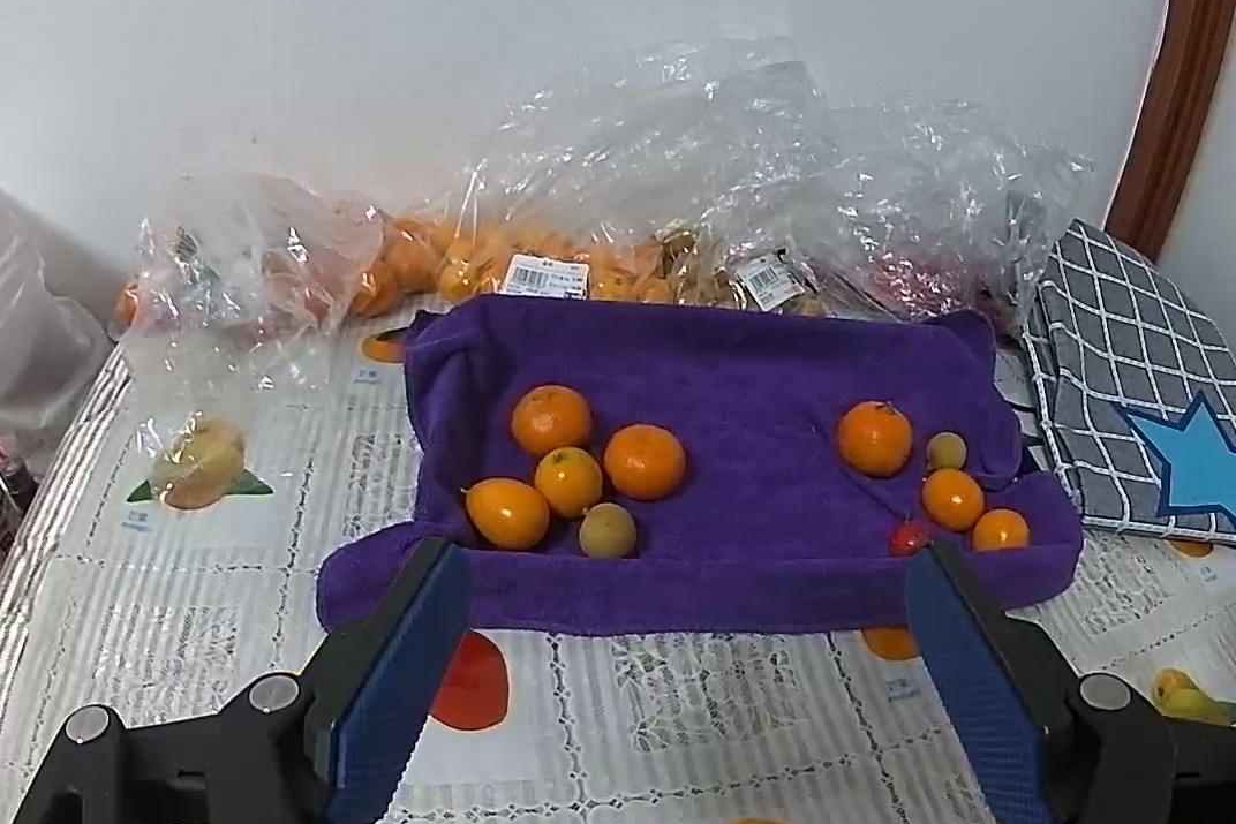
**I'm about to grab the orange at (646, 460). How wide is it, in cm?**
4.1 cm

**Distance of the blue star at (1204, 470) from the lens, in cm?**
41.2 cm

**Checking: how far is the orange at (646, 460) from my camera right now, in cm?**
35.0 cm

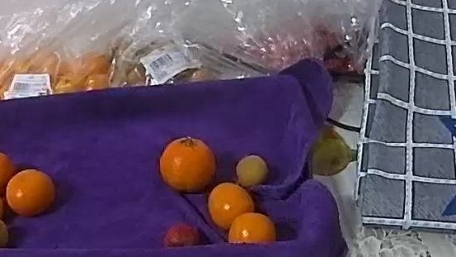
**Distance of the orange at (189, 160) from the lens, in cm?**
38.5 cm

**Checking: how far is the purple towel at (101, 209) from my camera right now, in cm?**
39.1 cm

